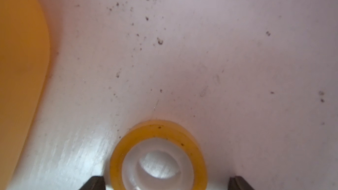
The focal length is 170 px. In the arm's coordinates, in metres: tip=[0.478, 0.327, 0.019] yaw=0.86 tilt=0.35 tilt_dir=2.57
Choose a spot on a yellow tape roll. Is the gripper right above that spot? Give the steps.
Yellow tape roll: at (159, 130)
Where the gripper would land: (172, 184)
Error right in the image ≈ -0.008 m
Error up in the image ≈ 0.032 m
Image right, in the arm's axes = (cos(yaw), sin(yaw)) = (cos(0.86), sin(0.86)) = (0.652, 0.758)
Image up, in the arm's axes = (-sin(yaw), cos(yaw)) = (-0.758, 0.652)
Move = error right × image right + error up × image up = -0.008 × (0.652, 0.758) + 0.032 × (-0.758, 0.652) = (-0.029, 0.015) m
Target = tip + move = (0.478, 0.327) + (-0.029, 0.015) = (0.449, 0.342) m
Distance to move = √((-0.029)² + 0.015²) = 0.033 m
Lined up (within 0.02 m)? 0.033 ≥ 0.02, so no
